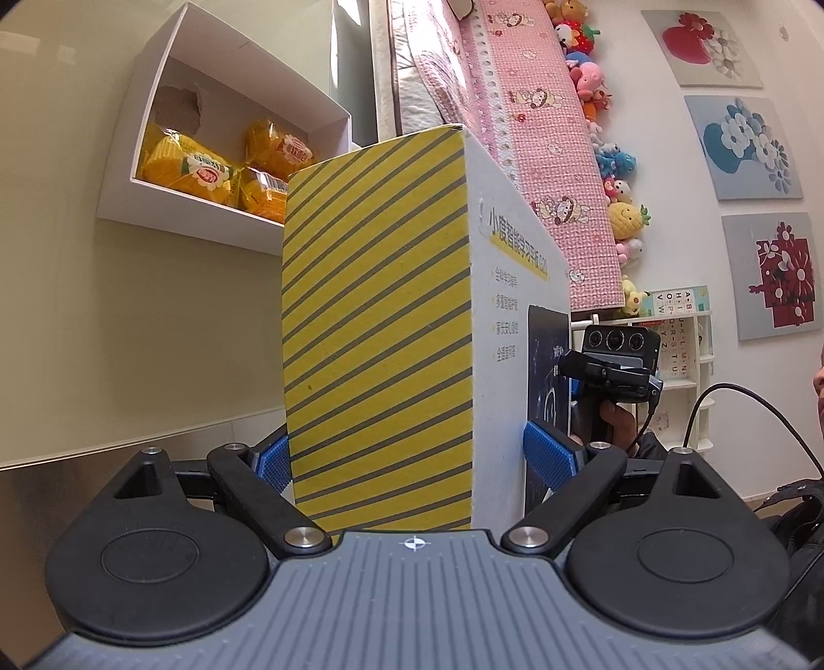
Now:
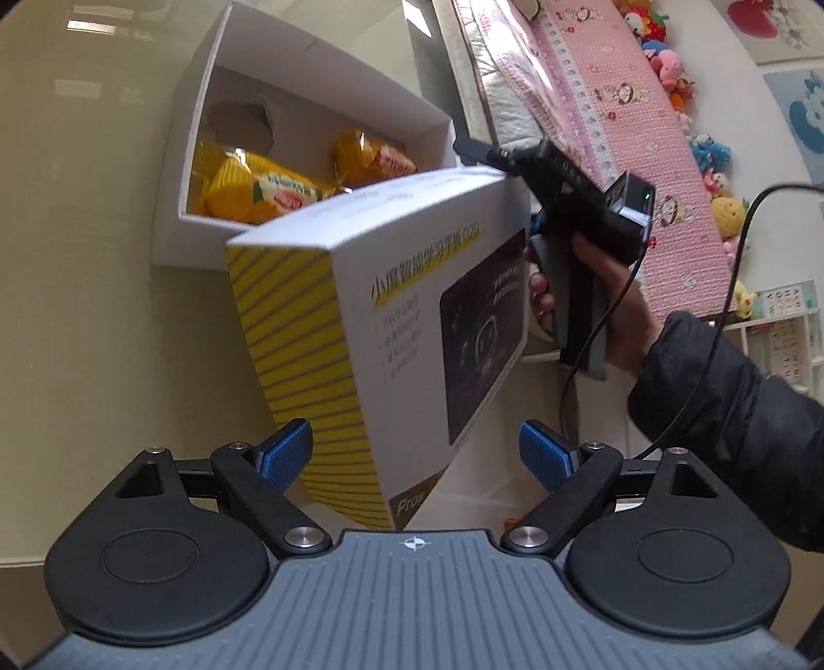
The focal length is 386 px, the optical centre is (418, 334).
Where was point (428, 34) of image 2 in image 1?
[357, 22]
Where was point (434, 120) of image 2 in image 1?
[335, 115]
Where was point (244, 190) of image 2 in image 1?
[175, 163]
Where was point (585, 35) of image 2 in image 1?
[511, 39]
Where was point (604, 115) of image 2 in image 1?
[514, 116]
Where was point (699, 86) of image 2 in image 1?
[616, 99]
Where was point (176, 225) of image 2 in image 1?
[126, 187]
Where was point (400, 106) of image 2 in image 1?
[308, 101]
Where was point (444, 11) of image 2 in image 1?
[376, 3]
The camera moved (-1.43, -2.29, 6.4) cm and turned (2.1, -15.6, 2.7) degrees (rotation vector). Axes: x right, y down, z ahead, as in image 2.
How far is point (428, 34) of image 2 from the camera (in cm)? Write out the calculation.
In image 1: (357, 22)
Lens distortion: too large to triangulate
Estimated depth ≈ 132.6 cm
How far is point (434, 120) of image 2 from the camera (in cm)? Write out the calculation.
In image 1: (335, 115)
Lens distortion: too large to triangulate
Estimated depth ≈ 33.8 cm
